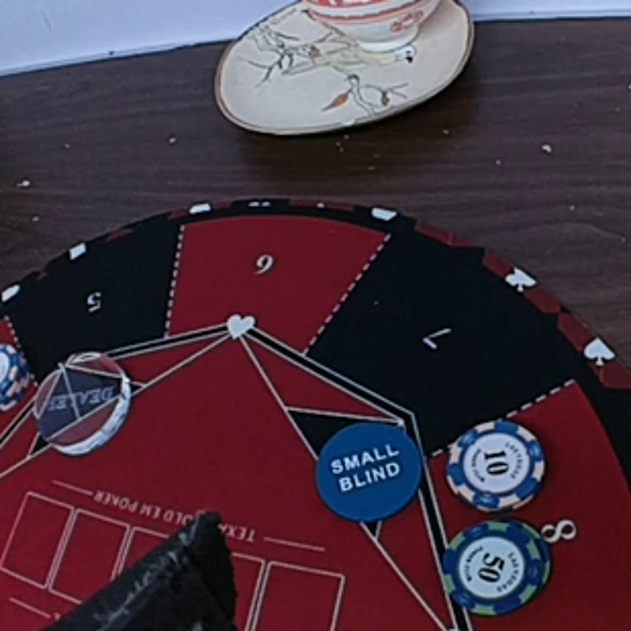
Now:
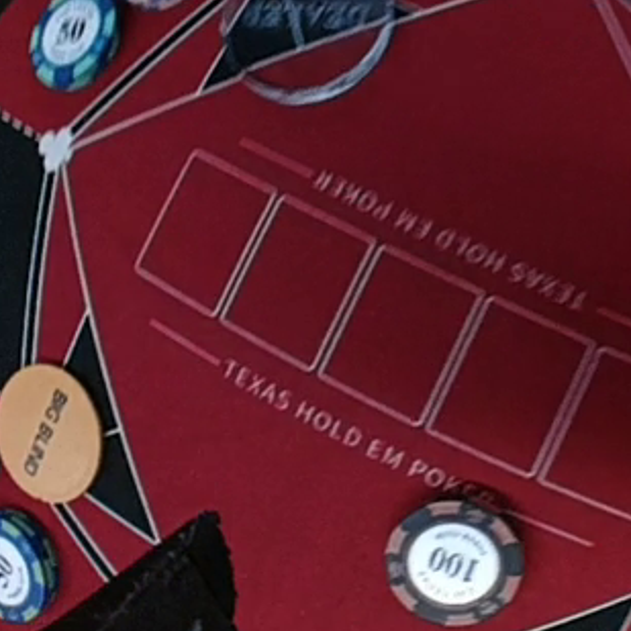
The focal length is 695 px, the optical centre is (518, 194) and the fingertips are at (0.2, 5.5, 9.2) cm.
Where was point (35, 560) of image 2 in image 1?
out of view
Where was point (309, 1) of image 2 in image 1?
[81, 390]
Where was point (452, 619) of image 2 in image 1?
out of view
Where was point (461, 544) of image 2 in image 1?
out of view
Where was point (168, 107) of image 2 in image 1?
[12, 468]
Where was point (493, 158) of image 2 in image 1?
[191, 461]
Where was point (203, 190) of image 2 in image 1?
[34, 514]
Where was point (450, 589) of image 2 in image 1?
out of view
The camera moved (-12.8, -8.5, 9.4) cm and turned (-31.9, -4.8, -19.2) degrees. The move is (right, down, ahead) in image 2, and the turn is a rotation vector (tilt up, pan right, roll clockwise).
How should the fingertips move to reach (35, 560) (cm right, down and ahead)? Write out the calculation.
In image 1: out of view, so can't triangulate
Depth by eye ≈ 17.3 cm
Right of the camera ≈ -16.4 cm
Down from the camera ≈ 12.5 cm
Offset = (right, down, depth) − fingertips = (-16.4, 12.5, 17.3) − (0.2, 5.5, 9.2) = (-16.6, 7.0, 8.1) cm
Between the fingers? no
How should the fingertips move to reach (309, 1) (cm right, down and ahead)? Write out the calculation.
In image 1: (81, 390)
Lens distortion: too large to triangulate
Depth by eye ≈ 22.4 cm
Right of the camera ≈ -7.2 cm
Down from the camera ≈ -6.6 cm
Offset = (right, down, depth) − fingertips = (-7.2, -6.6, 22.4) − (0.2, 5.5, 9.2) = (-7.4, -12.1, 13.2) cm
Between the fingers? no
